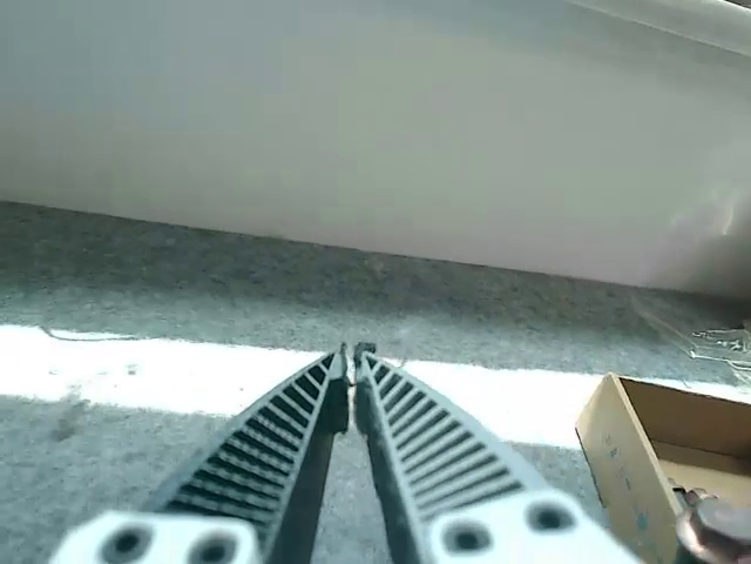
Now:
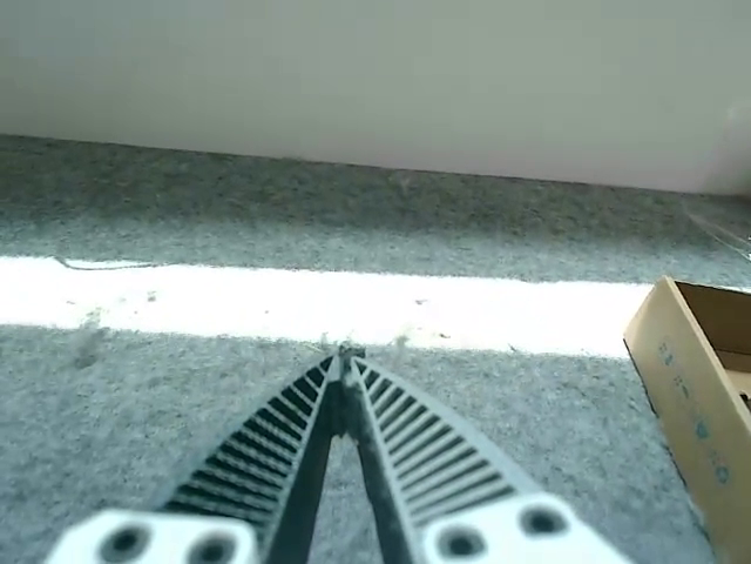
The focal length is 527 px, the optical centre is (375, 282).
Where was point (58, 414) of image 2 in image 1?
[33, 486]
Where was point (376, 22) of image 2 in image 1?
[359, 125]
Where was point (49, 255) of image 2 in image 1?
[35, 324]
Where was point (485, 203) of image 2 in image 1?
[452, 289]
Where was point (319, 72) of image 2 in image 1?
[305, 163]
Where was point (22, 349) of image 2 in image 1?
[3, 419]
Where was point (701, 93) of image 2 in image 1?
[647, 201]
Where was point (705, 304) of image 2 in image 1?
[645, 401]
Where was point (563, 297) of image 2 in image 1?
[521, 385]
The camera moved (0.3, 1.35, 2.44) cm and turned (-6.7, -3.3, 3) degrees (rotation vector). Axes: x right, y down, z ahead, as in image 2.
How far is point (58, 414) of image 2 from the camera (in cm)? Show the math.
In image 1: (33, 486)
Lens distortion: small
Corrected for the turn = (33, 486) rotated by (6.7, 3.3, -3) degrees = (95, 428)
Shift in x = 95 − 58 = 37 px
Pixels from centre = 95 − 375 = -280 px
Depth = (focal length × move right − pixels from centre × move ahead) / shift = (527 × 0.3 − (-280) × 2.44) / 37 = (158.1 − (-683.2)) / 37 = 841.3 / 37 = 22.7 cm
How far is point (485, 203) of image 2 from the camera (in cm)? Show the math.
In image 1: (452, 289)
Lens distortion: small
Corrected for the turn = (452, 289) rotated by (6.7, 3.3, -3) degrees = (482, 222)
Shift in y = 222 − 203 = 19 px
Pixels from centre = 222 − 282 = -60 px
Depth = (focal length × move down − pixels from centre × move ahead) / shift = (527 × 1.35 − (-60) × 2.44) / 19 = (711.45 − (-146.4)) / 19 = 857.85 / 19 = 45.1 cm
